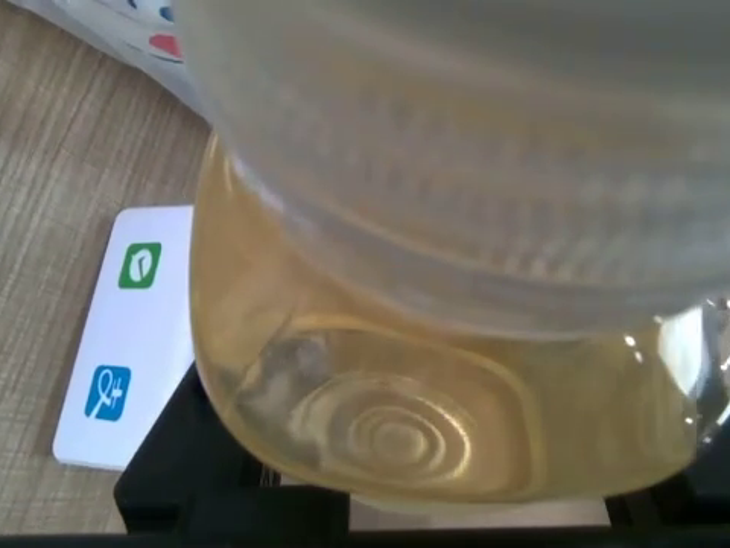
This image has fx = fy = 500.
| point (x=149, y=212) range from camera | 18.8 centimeters |
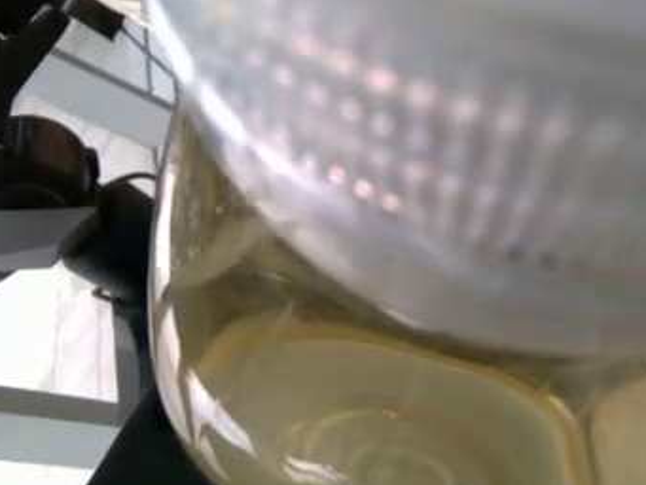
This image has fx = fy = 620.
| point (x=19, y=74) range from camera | 41.0 centimeters |
